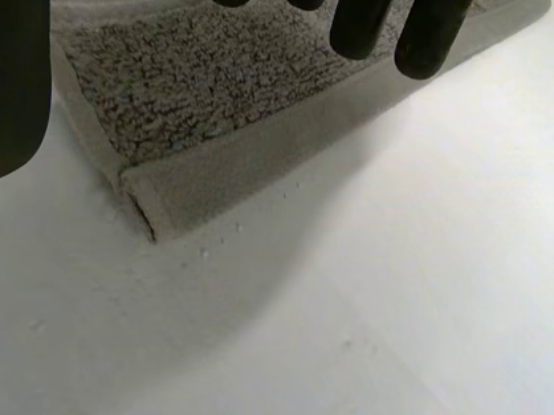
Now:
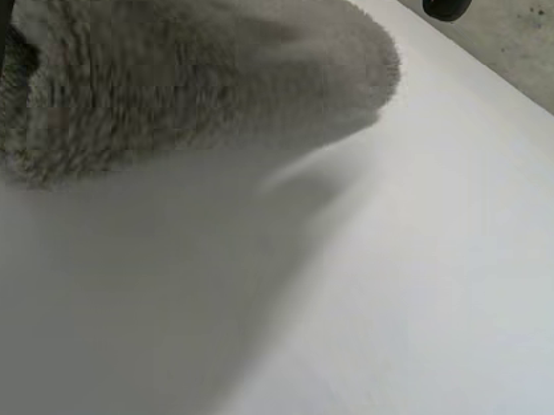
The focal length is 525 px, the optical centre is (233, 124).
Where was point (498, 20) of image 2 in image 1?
out of view
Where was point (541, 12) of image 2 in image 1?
out of view
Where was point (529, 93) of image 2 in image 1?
out of view
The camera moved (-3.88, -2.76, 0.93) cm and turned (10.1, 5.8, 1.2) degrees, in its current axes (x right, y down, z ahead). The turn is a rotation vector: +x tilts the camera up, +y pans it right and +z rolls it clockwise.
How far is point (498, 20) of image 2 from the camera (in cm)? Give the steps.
Same point in image 1: out of view, so can't triangulate
Depth by eye: about 57.9 cm
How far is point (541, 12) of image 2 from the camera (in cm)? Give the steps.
Same point in image 1: out of view, so can't triangulate
Depth by eye: about 55.6 cm
